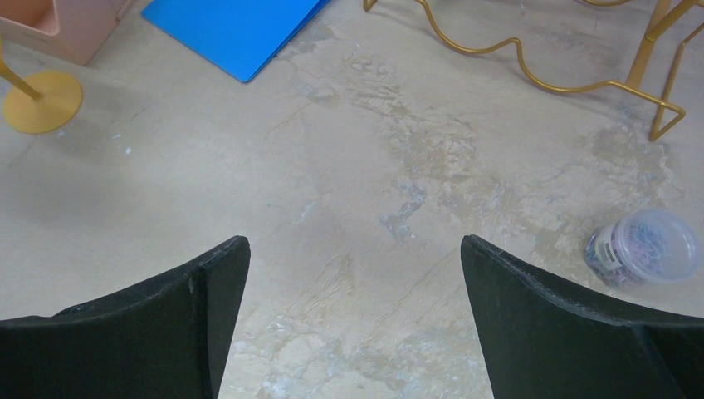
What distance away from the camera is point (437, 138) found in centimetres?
36.4

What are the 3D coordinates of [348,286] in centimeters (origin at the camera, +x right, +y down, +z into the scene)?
(-0.9, 7.0, 31.5)

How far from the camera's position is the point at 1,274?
309 mm

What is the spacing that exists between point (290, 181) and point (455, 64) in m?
0.223

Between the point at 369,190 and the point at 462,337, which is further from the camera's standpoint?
the point at 369,190

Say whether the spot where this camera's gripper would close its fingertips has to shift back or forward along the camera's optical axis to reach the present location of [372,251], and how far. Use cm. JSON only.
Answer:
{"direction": "forward", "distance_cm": 17.6}

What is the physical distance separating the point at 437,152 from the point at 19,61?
0.451m

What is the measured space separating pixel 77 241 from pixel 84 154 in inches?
3.47

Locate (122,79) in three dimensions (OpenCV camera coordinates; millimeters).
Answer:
(-249, -133, 376)

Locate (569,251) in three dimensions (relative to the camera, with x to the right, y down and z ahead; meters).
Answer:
(0.195, 0.042, 0.331)

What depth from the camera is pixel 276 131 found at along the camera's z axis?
36.1 centimetres

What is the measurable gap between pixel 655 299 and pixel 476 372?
179 millimetres

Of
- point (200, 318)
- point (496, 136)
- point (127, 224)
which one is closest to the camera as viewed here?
point (200, 318)

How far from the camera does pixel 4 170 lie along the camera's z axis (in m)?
0.340

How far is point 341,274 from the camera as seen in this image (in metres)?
0.318

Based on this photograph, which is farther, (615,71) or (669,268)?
(615,71)

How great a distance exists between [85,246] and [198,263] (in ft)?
0.948

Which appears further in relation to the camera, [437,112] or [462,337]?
[437,112]

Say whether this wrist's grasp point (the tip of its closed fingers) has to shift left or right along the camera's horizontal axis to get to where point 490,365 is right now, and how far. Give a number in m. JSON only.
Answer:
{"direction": "right", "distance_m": 0.045}

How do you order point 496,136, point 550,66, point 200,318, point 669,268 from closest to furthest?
point 200,318 < point 669,268 < point 496,136 < point 550,66

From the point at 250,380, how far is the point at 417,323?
0.144 meters

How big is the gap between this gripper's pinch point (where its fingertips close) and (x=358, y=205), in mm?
190

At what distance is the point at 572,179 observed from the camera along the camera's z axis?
35.4cm

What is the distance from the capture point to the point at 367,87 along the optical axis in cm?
38.1

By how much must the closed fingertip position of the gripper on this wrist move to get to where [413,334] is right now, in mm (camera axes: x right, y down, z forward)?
(47, 94, 154)

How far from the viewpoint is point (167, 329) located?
0.085 meters

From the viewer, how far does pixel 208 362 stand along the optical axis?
0.108m
